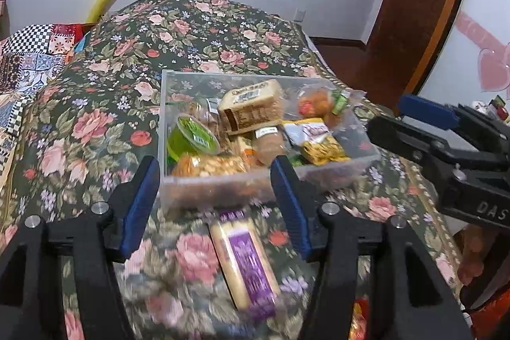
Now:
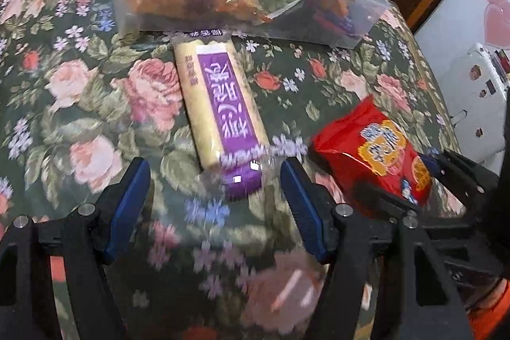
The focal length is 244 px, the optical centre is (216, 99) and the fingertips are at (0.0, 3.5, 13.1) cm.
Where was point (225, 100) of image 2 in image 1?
[249, 268]
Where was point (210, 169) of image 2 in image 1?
[242, 309]
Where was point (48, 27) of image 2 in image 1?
[99, 199]
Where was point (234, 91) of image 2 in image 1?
[255, 261]
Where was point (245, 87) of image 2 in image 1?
[263, 256]
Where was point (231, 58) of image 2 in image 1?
[252, 235]
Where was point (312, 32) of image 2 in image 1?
[313, 190]
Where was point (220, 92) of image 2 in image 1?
[246, 263]
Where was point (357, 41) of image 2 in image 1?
[352, 179]
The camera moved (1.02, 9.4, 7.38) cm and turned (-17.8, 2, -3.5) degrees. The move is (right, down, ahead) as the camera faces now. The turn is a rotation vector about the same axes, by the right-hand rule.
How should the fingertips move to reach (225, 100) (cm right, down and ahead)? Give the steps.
Match in image 1: (249, 268)
Lens distortion: too large to triangulate
Estimated depth ≈ 15.1 cm
Right of the camera = (x - centre x) * depth / focal length = (225 - 216) * 15.1 / 244 = 0.6 cm
Down from the camera = (y - centre y) * depth / focal length = (100 - 99) * 15.1 / 244 = 0.1 cm
Offset = (right, down, depth) - fingertips = (0.6, 0.1, 15.1) - (0.0, 3.5, 13.1) = (0.6, -3.4, 2.0) cm
Would the fingertips close on that exact spot? no
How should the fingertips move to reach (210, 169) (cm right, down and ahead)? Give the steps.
Match in image 1: (242, 309)
Lens distortion: too large to triangulate
Estimated depth ≈ 13.6 cm
Right of the camera = (x - centre x) * depth / focal length = (210 - 216) * 13.6 / 244 = -0.3 cm
Down from the camera = (y - centre y) * depth / focal length = (169 - 99) * 13.6 / 244 = 3.9 cm
Offset = (right, down, depth) - fingertips = (-0.3, 3.9, 13.6) - (0.0, 3.5, 13.1) = (-0.3, 0.4, 0.5) cm
Would the fingertips close on that exact spot? yes
